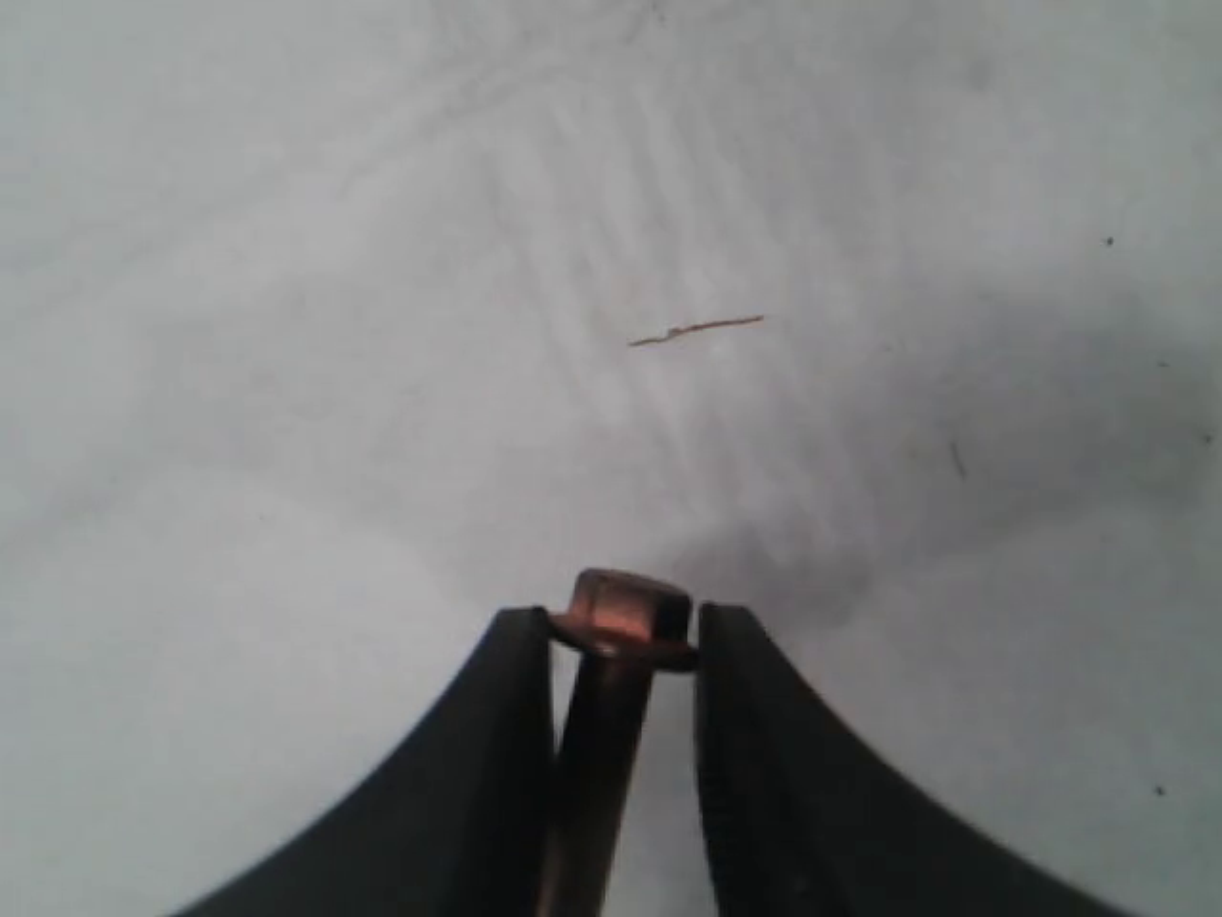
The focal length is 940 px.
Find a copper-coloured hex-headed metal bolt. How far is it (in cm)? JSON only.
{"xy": [625, 619], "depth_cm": 11.2}
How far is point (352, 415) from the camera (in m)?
0.160
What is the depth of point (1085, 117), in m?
0.145
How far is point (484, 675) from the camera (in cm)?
9.6
